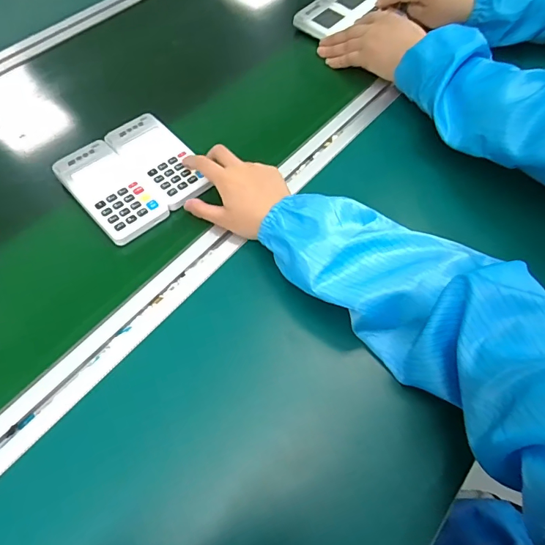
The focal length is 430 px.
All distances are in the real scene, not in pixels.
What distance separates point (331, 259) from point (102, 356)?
23.6cm

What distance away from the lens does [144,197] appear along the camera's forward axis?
0.474 meters

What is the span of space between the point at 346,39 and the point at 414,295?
0.426 m

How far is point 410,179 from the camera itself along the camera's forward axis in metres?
0.587

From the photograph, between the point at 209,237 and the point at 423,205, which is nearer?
the point at 209,237

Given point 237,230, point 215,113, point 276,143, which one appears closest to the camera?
point 237,230

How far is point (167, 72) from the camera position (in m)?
0.657

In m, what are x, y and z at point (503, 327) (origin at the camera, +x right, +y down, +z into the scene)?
(0.174, 0.042, 0.321)

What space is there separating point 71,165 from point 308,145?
28.7 centimetres

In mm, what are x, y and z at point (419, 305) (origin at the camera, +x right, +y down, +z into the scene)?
(129, 29, 372)

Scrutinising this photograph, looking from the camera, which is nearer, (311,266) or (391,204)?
(311,266)

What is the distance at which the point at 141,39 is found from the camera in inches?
25.94

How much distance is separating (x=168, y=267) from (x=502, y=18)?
59.3 cm

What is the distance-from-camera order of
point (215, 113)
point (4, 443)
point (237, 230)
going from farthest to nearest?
point (215, 113)
point (237, 230)
point (4, 443)

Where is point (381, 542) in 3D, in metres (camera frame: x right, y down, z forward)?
(0.091, 0.225, 0.354)

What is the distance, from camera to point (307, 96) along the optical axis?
0.620m

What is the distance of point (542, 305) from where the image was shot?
314 mm

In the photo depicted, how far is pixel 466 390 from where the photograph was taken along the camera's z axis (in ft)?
1.053

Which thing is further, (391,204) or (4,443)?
(391,204)

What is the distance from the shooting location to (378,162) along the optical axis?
0.618 m

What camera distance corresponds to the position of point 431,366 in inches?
14.62

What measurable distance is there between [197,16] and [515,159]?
517mm

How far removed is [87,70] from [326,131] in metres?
0.376
